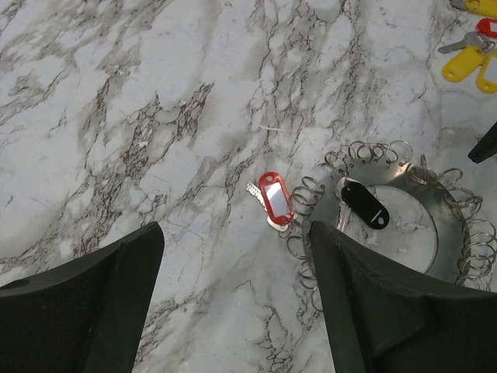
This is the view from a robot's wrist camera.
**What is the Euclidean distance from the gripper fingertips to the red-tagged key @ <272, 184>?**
12.6 centimeters

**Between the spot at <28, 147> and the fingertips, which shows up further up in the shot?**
the spot at <28, 147>

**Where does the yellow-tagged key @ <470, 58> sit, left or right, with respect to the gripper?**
right

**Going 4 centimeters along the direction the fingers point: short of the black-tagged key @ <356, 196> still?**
yes

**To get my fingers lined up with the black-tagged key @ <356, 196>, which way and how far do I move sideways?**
right: 9.7 centimeters

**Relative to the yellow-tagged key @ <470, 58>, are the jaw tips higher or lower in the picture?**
lower

